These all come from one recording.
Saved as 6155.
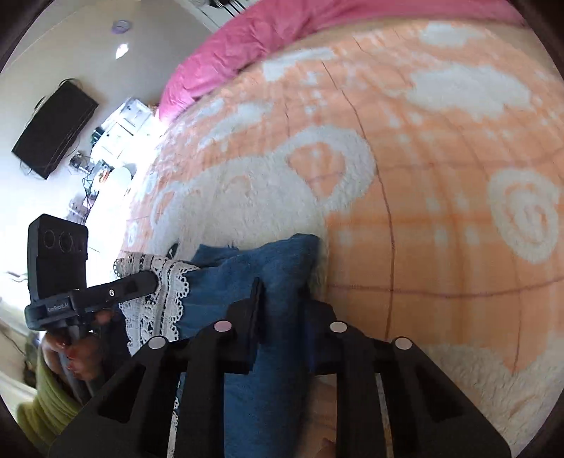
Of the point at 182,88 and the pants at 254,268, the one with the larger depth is the point at 182,88.
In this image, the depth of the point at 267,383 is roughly 9 cm.
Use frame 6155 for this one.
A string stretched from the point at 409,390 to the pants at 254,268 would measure 10 cm.
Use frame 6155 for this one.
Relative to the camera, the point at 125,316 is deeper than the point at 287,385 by 6 cm.
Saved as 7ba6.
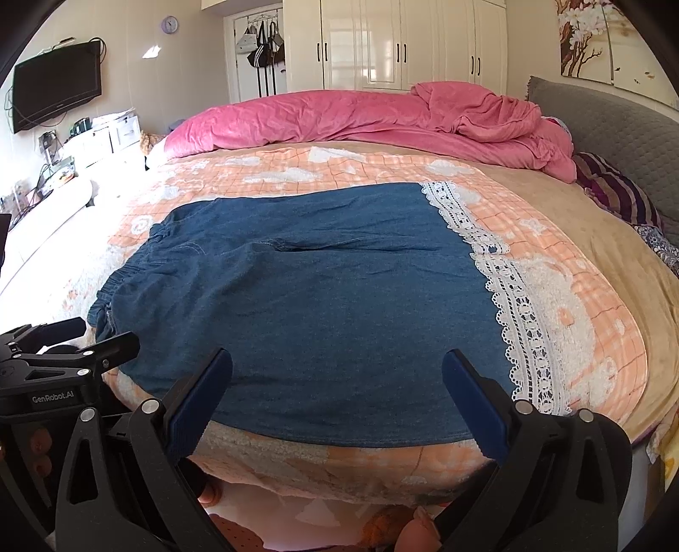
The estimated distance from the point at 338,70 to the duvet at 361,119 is 203 cm.
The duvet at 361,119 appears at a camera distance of 78 cm.
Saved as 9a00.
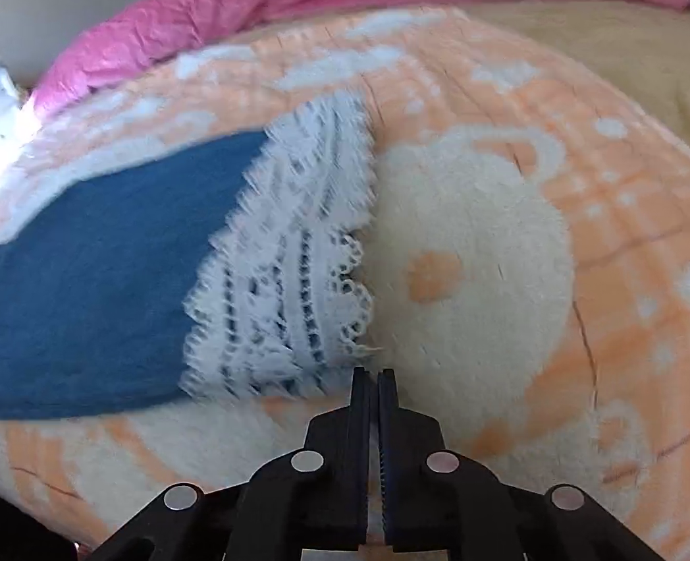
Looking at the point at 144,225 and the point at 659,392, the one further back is the point at 144,225.
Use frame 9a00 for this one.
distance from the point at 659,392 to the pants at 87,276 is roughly 29 cm
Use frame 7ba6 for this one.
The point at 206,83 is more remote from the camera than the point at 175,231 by 179 cm.
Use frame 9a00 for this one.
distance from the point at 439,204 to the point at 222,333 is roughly 11 cm
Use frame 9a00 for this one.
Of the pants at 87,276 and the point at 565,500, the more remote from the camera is the pants at 87,276.
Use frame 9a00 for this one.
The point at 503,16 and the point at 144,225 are 55 cm apart.
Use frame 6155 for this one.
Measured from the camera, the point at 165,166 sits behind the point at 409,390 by 42 cm.
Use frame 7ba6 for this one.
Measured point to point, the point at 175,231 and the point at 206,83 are 314 cm apart.
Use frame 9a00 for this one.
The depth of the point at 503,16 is 46 cm.
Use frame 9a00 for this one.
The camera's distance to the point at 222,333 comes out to 14 cm.
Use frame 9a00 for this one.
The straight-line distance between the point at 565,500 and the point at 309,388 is 9 cm.
